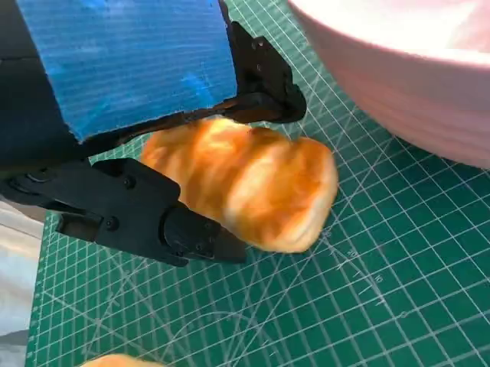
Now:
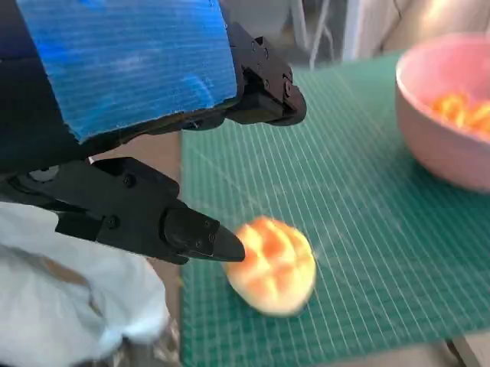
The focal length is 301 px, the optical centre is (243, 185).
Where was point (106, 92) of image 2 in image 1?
on the gripper
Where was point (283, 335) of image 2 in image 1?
out of view
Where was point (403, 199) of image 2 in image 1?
[396, 210]
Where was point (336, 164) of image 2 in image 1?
hidden
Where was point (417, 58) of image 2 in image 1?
out of view
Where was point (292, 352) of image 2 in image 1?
out of view
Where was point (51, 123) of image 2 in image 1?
on the gripper
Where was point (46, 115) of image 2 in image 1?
on the gripper
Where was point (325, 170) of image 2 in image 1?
hidden
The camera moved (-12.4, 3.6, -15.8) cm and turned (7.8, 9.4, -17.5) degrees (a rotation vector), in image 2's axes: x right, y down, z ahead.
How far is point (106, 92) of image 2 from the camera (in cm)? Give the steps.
In image 1: it moves with the camera, so can't triangulate
Depth by eye ~ 5.5 cm
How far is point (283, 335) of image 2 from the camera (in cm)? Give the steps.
In image 1: out of view, so can't triangulate
Depth by eye ~ 23.0 cm
